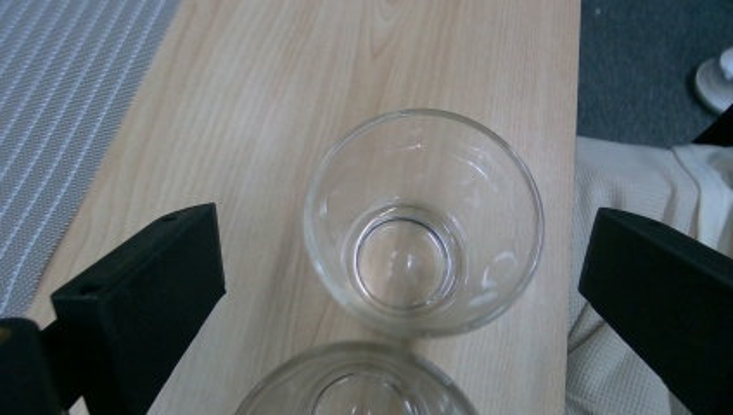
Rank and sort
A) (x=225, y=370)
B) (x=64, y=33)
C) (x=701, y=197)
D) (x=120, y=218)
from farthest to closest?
1. (x=64, y=33)
2. (x=701, y=197)
3. (x=120, y=218)
4. (x=225, y=370)

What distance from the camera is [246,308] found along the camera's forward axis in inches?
7.43

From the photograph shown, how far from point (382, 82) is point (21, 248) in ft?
0.726

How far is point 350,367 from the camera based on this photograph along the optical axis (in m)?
0.179

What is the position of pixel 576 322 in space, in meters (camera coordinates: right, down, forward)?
(0.124, 0.068, 0.218)

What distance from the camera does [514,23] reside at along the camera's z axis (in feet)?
0.799

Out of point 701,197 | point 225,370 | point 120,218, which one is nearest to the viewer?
point 225,370

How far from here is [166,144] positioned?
0.717 feet

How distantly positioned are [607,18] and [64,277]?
1.182 m

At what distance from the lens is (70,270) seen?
0.196 metres

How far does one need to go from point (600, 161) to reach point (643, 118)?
0.790 metres

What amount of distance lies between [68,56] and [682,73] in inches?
45.69

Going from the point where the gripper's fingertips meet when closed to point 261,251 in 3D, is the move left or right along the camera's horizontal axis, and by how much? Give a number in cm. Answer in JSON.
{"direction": "left", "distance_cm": 6.5}

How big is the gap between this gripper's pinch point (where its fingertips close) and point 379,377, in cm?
10.0

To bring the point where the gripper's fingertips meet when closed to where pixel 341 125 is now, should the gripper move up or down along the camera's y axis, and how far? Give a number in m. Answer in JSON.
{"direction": "up", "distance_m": 0.055}

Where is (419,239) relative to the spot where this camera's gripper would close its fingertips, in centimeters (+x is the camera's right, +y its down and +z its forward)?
(1.8, 1.1, 8.5)

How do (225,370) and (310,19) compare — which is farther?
(310,19)

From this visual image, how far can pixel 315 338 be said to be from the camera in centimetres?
18.4

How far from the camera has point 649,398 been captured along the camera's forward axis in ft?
0.646

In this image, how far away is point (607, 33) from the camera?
918 mm

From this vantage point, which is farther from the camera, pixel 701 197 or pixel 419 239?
pixel 701 197

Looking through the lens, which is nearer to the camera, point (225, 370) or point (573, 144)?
point (225, 370)

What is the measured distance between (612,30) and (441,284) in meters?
1.046

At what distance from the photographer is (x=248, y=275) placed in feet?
0.636

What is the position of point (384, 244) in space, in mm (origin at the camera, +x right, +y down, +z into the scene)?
(10, 20, 196)

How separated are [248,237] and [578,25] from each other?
0.248 metres

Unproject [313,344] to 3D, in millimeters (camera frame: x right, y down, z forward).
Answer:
(-25, 68, 183)
